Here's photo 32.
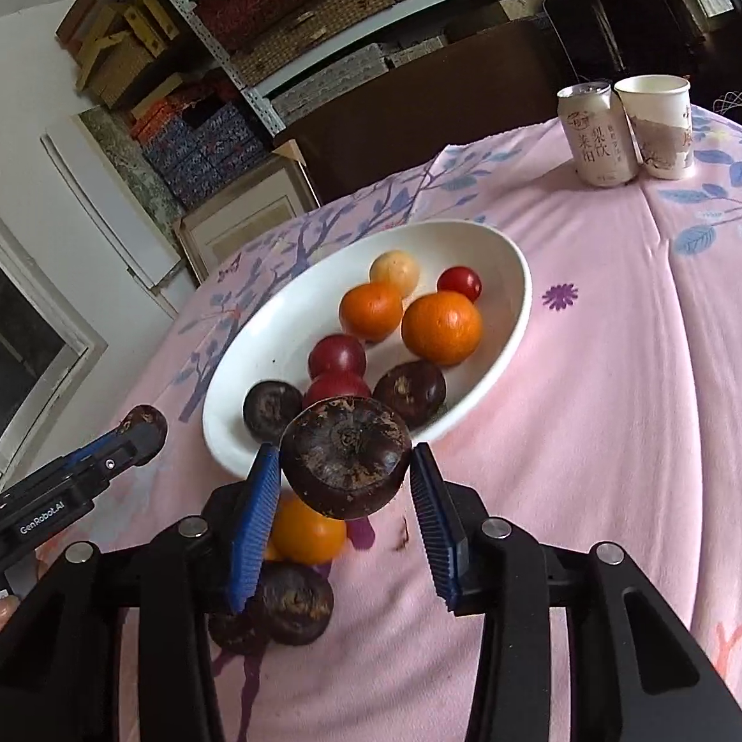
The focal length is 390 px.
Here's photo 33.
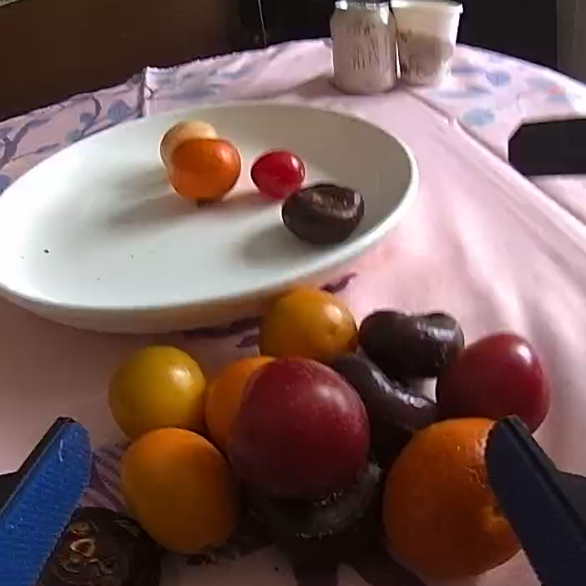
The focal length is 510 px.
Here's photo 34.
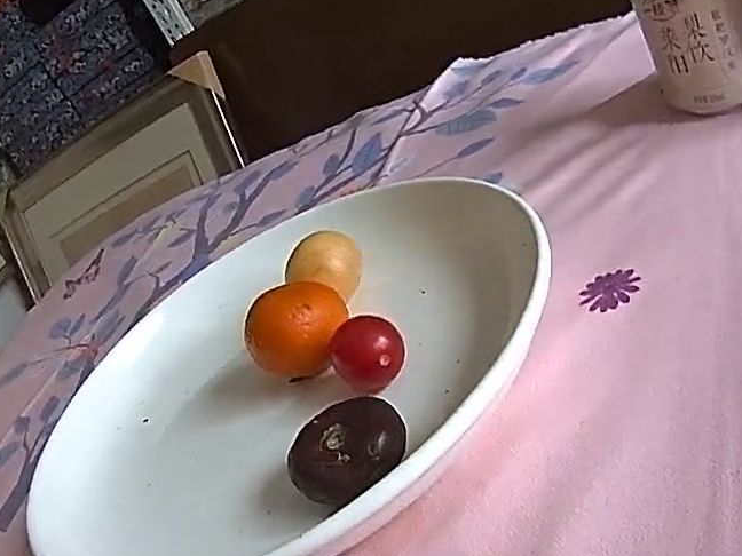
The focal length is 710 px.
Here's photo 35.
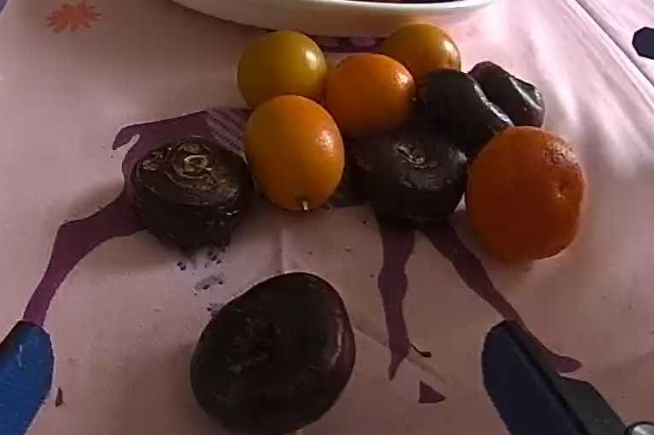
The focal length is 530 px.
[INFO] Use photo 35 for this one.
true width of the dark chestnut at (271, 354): 4.3 centimetres.
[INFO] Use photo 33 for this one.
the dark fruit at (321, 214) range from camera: 25.0 centimetres.
